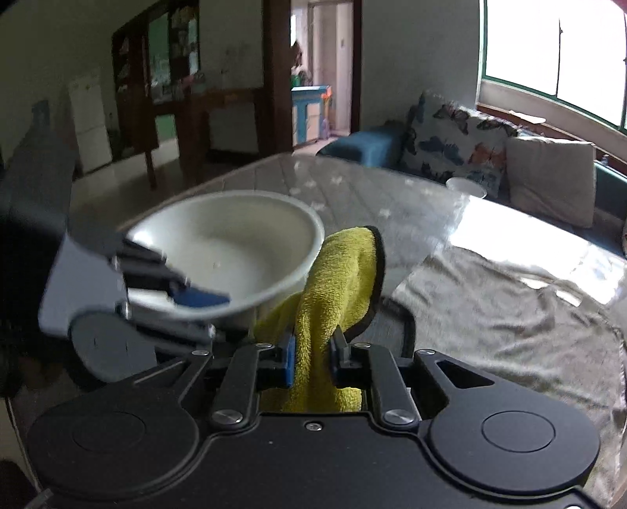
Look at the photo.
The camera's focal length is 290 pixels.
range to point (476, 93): 4.6 ft
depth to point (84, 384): 0.3 ft
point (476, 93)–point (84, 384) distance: 6.7 ft
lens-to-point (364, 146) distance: 4.1 ft
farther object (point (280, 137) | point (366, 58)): point (280, 137)
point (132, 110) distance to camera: 10.5 ft
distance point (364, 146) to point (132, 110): 12.5 ft
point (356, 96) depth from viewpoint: 6.0 ft
